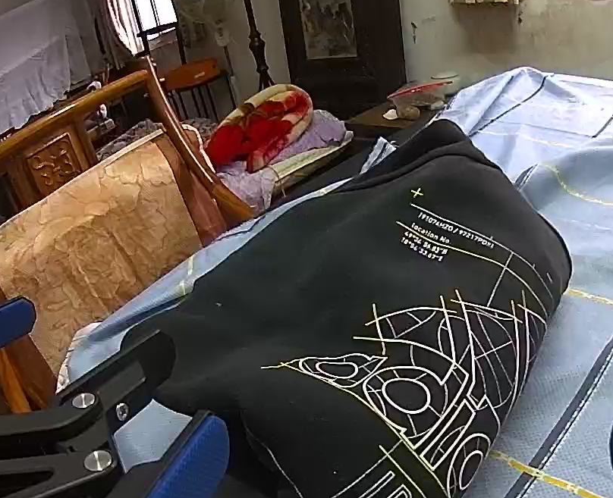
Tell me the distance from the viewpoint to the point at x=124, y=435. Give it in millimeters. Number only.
314

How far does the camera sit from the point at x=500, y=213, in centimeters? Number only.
25.4

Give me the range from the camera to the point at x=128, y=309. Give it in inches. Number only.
17.3

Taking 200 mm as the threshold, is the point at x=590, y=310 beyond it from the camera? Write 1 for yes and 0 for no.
1

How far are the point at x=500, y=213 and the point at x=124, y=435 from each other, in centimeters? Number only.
30.5

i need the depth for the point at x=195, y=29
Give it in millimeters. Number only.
3023

